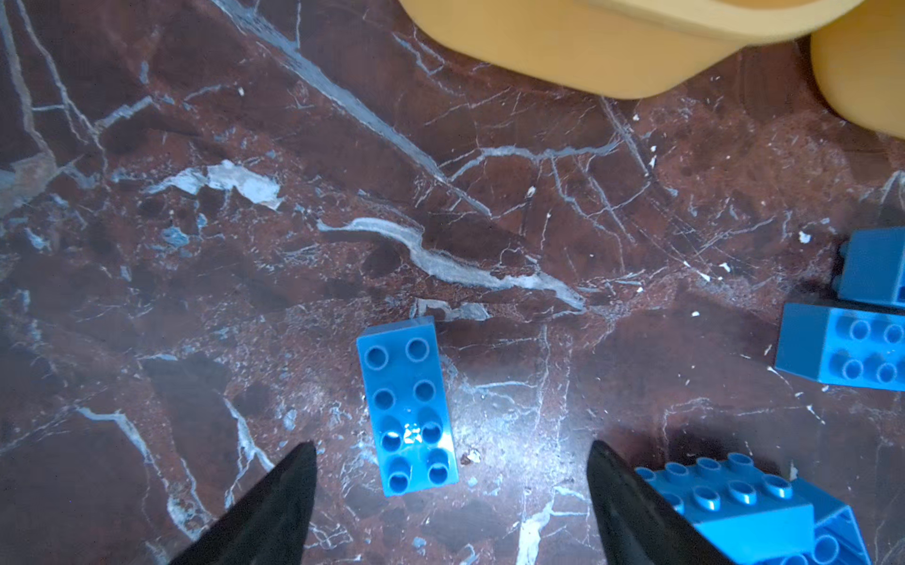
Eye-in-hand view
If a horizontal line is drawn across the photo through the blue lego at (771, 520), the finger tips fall above it.
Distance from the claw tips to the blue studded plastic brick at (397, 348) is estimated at 4.6 cm.
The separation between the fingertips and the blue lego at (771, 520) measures 14.3 cm.
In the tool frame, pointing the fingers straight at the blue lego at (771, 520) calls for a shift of 13.3 cm to the right and 5.3 cm down.
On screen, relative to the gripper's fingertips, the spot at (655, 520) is lower.
